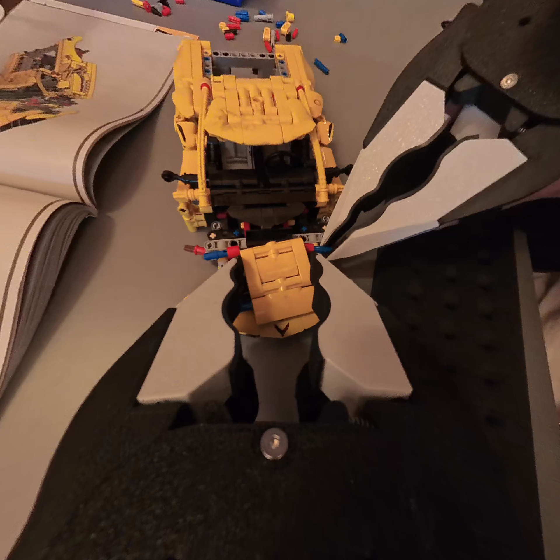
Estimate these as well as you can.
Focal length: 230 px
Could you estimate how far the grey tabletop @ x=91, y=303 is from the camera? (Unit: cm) That's 16.2cm.
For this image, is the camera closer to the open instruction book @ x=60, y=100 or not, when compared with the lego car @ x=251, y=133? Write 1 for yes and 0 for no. 0
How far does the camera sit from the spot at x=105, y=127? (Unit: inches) Depth: 7.0in.
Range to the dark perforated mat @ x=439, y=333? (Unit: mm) Around 158mm.
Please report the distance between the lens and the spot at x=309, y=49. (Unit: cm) Roughly 29.3cm.
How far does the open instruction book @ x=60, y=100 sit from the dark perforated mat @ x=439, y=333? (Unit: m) Just about 0.358m.
